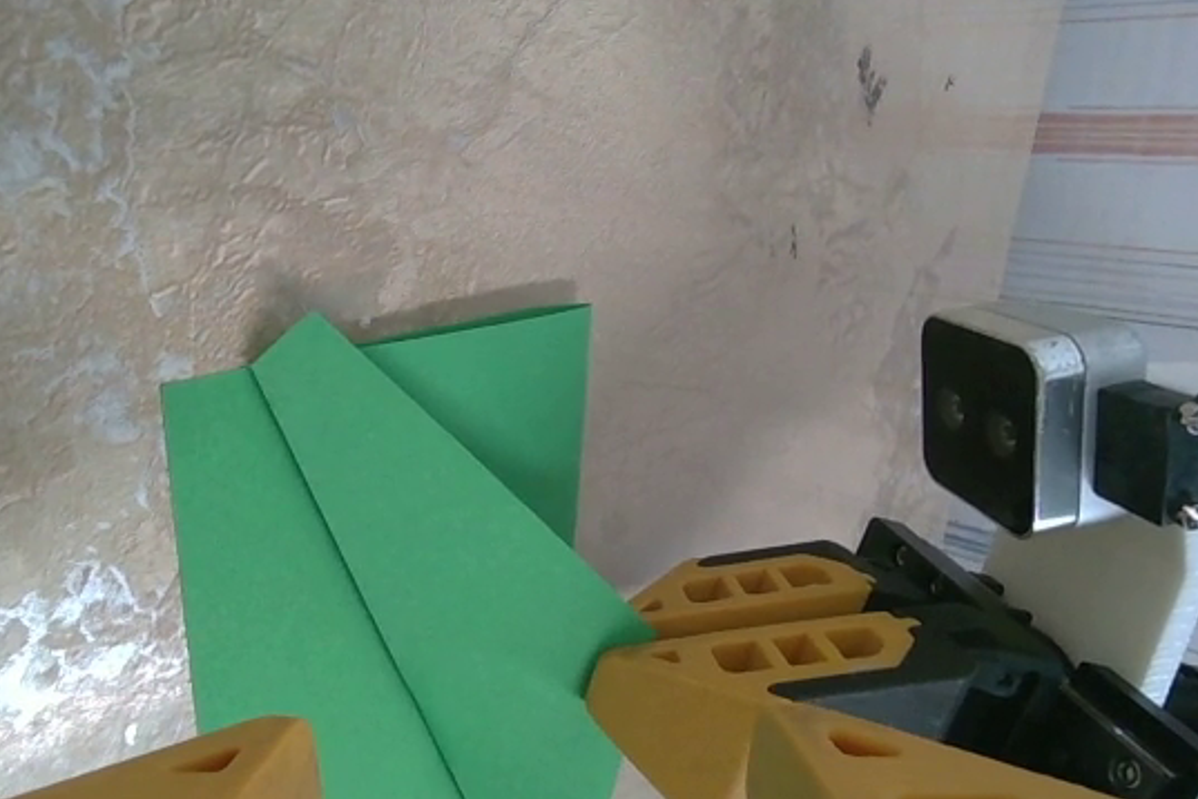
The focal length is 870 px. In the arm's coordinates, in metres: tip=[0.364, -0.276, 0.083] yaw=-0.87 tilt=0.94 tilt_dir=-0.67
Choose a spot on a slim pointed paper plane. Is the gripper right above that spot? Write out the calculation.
Slim pointed paper plane: pixel (384, 579)
Going straight down, the gripper lands at: (184, 577)
Offset right in the image ≈ 0.036 m
Offset up in the image ≈ -0.013 m
Image right, in the arm's axes = (cos(yaw), sin(yaw)) = (cos(-0.87), sin(-0.87)) = (0.645, -0.764)
Image up, in the arm's axes = (-sin(yaw), cos(yaw)) = (0.764, 0.645)
Move = offset right * image right + offset up * image up = 0.036 * (0.645, -0.764) + (-0.013) * (0.764, 0.645) = (0.013, -0.036) m
Target = tip + move = (0.364, -0.276) + (0.013, -0.036) = (0.377, -0.312) m
Distance to move = sqrt(0.013^2 + (-0.036)^2) = 0.038 m
Lined up (within 0.02 m)? 0.038 >= 0.02, so no
